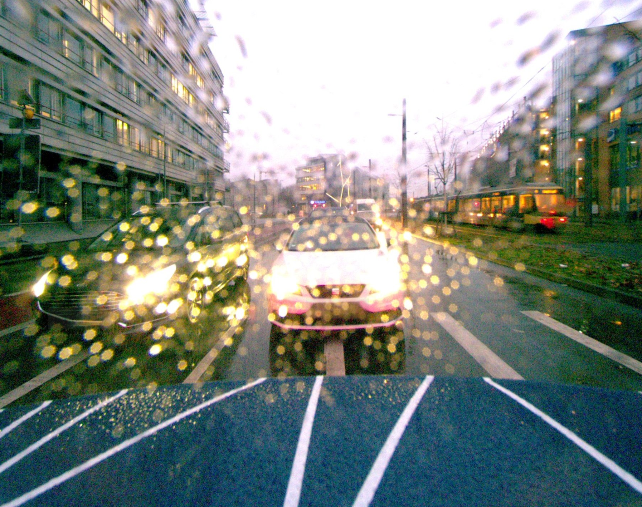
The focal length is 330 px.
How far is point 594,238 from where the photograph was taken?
691 inches

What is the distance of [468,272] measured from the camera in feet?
26.8

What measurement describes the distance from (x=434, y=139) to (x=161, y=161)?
20.8 meters

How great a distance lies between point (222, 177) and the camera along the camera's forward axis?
4688 centimetres

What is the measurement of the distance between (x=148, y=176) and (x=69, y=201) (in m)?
8.13

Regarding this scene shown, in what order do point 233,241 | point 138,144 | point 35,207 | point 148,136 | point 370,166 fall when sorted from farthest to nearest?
1. point 370,166
2. point 148,136
3. point 138,144
4. point 35,207
5. point 233,241

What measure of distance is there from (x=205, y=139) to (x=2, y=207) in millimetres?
27153

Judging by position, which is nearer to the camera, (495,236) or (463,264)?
(463,264)

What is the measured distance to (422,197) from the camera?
48.4 meters

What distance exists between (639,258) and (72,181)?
24.3 m

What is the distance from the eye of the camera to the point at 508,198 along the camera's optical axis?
2301 cm

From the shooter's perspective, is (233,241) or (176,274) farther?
(233,241)

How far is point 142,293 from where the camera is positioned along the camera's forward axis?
3866 millimetres

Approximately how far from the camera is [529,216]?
808 inches

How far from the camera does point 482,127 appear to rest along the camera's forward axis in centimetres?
2028

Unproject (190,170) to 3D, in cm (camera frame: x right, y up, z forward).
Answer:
(-1316, 840, 3196)

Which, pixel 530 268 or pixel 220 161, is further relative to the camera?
pixel 220 161

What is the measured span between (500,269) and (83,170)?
69.5ft

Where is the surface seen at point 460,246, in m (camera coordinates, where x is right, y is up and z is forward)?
(5.34, 0.32, 12.60)

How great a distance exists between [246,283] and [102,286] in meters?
3.86

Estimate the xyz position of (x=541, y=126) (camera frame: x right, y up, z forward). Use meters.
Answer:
(44.12, 25.54, 62.51)

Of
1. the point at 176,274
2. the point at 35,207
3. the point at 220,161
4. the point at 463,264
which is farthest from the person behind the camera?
the point at 220,161

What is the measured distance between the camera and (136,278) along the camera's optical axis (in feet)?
13.6
